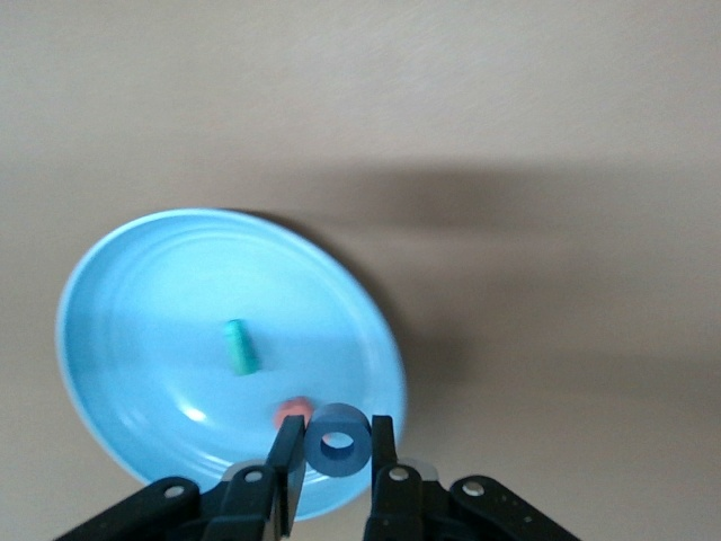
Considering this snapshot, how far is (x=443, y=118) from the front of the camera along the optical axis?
0.20m

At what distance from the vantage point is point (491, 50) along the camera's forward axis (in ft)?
0.63

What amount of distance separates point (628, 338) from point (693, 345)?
0.03 meters

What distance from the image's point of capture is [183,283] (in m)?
0.25

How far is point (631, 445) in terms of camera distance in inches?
9.63

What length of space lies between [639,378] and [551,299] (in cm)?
6.6

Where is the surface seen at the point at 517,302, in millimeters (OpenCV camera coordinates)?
(80, 14, 227)

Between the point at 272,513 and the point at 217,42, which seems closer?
the point at 272,513

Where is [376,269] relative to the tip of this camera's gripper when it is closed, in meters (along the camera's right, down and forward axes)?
(0.017, -0.065, 0.068)

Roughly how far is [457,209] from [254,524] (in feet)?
0.55

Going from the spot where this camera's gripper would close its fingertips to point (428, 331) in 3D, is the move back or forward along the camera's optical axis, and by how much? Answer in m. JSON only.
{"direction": "forward", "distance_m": 0.075}

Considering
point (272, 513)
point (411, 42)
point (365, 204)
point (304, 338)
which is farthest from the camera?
point (304, 338)

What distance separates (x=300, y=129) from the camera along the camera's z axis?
214mm

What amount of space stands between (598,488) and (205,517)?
0.796 feet

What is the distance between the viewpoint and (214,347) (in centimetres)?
25.9

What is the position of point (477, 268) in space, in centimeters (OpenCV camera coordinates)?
(5.8, -0.3, 22.4)

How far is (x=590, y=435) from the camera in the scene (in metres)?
0.25

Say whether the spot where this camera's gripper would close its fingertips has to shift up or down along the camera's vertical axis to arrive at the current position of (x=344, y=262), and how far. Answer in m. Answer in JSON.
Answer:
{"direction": "up", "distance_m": 0.069}

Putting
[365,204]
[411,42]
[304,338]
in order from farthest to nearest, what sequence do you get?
1. [304,338]
2. [365,204]
3. [411,42]

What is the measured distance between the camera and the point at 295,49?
0.20 meters

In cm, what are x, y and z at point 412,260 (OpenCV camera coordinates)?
(2.5, -0.8, 22.8)

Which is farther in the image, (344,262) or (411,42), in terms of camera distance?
(344,262)

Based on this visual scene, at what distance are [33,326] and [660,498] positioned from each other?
1.316 ft

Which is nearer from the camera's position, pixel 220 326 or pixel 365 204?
pixel 365 204

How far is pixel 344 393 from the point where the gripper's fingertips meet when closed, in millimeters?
91

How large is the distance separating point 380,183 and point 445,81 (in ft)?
0.18

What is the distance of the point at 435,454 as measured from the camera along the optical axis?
0.874 ft
